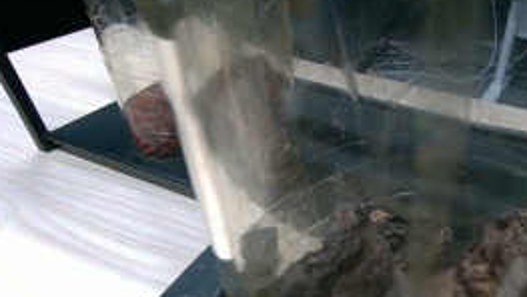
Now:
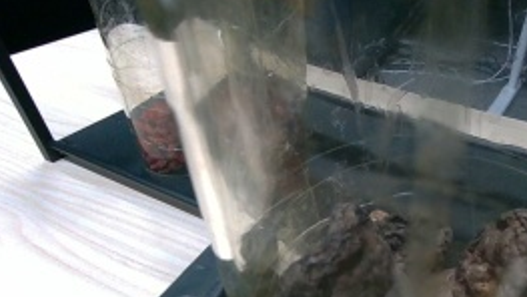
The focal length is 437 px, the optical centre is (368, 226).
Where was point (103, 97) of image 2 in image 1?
[97, 93]
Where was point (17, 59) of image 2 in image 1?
[14, 56]
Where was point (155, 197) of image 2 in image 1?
[148, 181]
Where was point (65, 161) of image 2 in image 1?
[59, 151]
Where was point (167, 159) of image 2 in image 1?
[159, 143]
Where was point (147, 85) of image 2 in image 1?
[138, 69]
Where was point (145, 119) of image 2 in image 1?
[136, 104]
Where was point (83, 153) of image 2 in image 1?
[76, 142]
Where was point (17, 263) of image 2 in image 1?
[15, 244]
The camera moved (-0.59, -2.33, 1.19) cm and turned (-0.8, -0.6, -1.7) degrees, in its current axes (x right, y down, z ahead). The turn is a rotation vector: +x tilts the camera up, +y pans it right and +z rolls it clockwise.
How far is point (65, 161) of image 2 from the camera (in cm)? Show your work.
Match in image 1: (59, 151)
Lens distortion: small
Without the rotation = (59, 151) rotated by (0.8, 0.6, 1.7) degrees = (67, 136)
Disparity in y = 136 − 161 = -25 px
Pixels from centre = 136 − 226 = -90 px
Depth = (focal length × move down − pixels from centre × move ahead) ÷ disparity = (437 × (-2.33) − (-90) × 1.19) ÷ (-25) = (-1018.21 − (-107.1)) ÷ (-25) = -911.11 ÷ (-25) = 36.4 cm
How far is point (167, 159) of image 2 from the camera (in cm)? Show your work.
Match in image 1: (159, 143)
Lens distortion: small
Without the rotation = (159, 143) rotated by (0.8, 0.6, 1.7) degrees = (167, 131)
Disparity in y = 131 − 159 = -28 px
Pixels from centre = 131 − 226 = -95 px
Depth = (focal length × move down − pixels from centre × move ahead) ÷ disparity = (437 × (-2.33) − (-95) × 1.19) ÷ (-28) = (-1018.21 − (-113.05)) ÷ (-28) = -905.16 ÷ (-28) = 32.3 cm
